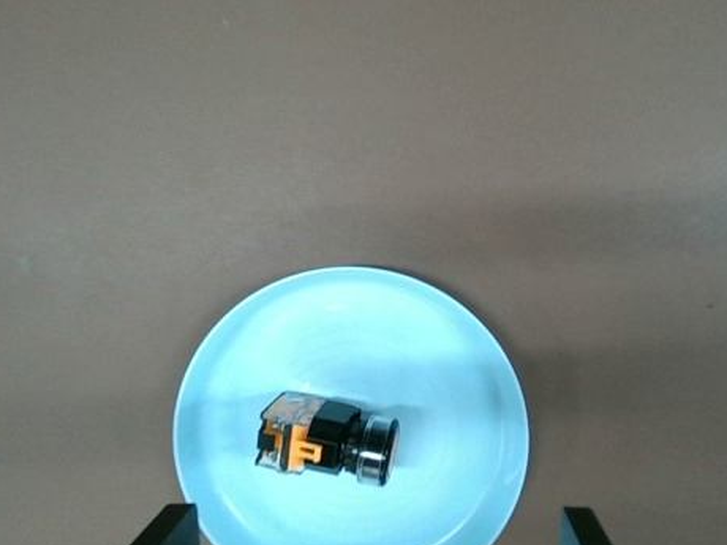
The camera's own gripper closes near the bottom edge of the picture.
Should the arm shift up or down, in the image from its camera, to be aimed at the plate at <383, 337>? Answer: up
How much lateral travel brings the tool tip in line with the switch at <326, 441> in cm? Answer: left: 3.4 cm
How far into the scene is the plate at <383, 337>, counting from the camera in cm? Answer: 32.5 cm
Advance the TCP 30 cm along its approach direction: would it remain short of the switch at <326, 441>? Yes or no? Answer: no
